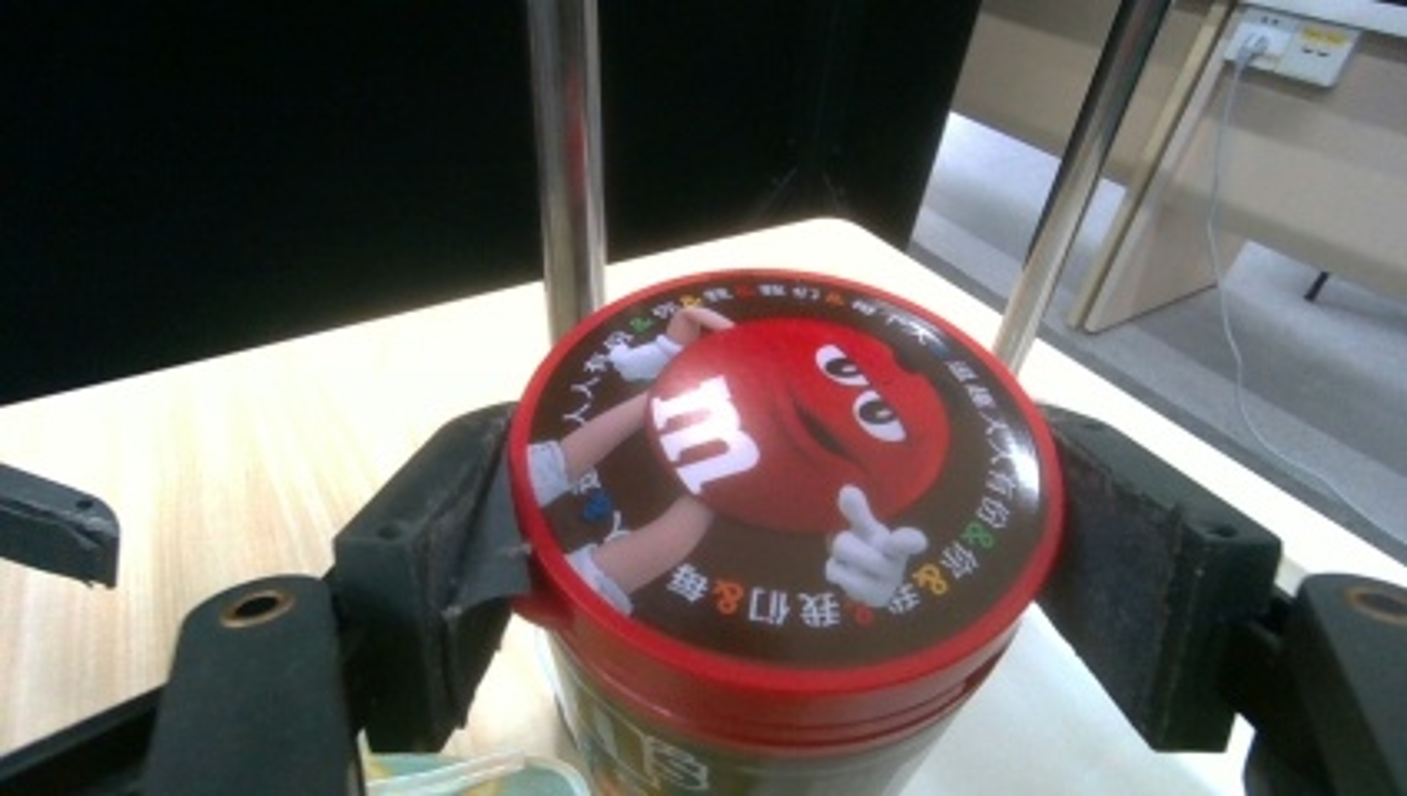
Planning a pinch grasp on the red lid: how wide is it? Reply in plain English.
It's about 0.058 metres across.
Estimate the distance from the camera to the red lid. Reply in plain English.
Maybe 0.080 metres.
